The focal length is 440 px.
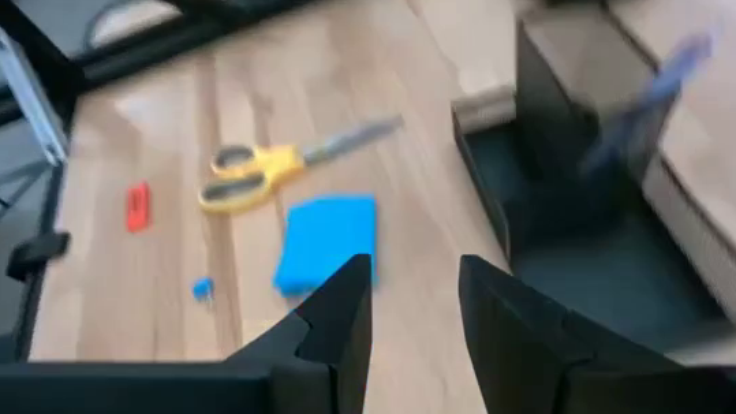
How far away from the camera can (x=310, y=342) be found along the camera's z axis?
0.207 feet

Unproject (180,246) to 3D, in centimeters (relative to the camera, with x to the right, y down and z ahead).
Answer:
(-16.2, 3.4, 38.1)

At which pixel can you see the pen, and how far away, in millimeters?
(645, 99), 224 millimeters

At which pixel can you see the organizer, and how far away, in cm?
(587, 208), 29.3 cm

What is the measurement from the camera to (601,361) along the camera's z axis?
58 millimetres

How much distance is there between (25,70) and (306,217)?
0.384m

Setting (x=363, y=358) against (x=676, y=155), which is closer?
(x=363, y=358)

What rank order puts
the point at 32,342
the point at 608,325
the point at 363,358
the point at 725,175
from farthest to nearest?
the point at 32,342 > the point at 725,175 > the point at 608,325 > the point at 363,358

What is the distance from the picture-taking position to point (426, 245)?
328mm

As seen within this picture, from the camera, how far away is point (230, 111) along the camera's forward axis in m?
0.462

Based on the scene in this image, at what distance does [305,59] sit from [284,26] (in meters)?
0.078

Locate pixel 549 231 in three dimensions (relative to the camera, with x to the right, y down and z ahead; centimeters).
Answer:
(12.5, 1.7, 30.2)

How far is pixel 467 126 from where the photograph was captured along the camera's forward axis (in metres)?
0.359

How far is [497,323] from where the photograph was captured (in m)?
0.079

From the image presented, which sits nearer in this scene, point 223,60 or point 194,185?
point 194,185

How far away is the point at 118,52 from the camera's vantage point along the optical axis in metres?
0.555

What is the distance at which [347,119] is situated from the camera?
1.358ft

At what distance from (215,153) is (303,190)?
108 millimetres

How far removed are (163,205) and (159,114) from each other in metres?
0.137
